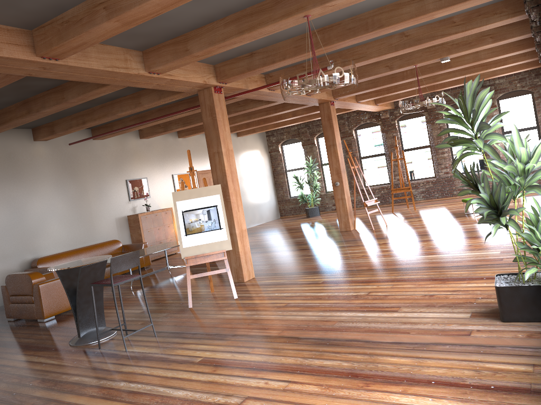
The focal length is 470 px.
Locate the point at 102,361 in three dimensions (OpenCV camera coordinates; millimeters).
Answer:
(-1679, 1805, 4670)

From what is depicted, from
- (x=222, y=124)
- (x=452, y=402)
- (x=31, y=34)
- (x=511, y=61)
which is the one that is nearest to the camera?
(x=452, y=402)

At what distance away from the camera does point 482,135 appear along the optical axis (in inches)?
156

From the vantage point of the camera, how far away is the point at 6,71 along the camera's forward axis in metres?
4.87

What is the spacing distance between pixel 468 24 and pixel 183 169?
29.3 ft

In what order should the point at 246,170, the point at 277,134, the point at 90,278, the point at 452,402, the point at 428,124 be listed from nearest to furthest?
the point at 452,402
the point at 90,278
the point at 428,124
the point at 246,170
the point at 277,134

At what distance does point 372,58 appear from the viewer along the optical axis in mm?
7376

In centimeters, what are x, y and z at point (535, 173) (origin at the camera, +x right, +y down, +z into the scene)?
(206, -6, 364)

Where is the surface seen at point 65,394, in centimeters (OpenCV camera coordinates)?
(-174, 182, 398)

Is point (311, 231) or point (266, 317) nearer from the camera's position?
point (266, 317)

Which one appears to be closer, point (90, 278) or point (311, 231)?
point (90, 278)

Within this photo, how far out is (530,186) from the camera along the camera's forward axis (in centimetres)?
364

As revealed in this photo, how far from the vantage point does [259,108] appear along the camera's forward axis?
10.5 metres

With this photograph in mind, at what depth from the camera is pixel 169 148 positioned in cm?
1319

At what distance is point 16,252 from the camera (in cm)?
918

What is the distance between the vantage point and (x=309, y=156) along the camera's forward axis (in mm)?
16794

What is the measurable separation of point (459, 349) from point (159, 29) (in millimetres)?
4372

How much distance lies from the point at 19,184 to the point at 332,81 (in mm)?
7572

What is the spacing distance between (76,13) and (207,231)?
10.7ft

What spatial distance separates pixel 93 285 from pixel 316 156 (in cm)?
1230

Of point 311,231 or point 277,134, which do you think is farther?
point 277,134

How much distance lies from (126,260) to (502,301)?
144 inches

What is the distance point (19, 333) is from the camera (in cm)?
641
